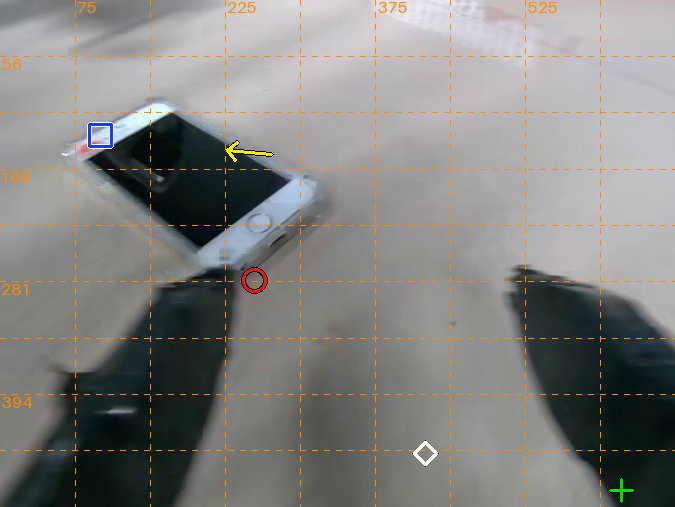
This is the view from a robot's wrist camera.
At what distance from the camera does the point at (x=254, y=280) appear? 14.3 cm.
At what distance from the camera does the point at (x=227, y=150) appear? 18.7 cm.
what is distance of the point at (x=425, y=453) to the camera 9.8 cm.
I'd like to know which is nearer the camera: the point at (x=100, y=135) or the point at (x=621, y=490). The point at (x=621, y=490).
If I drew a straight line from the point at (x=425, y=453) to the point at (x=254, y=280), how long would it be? 7.6 cm.
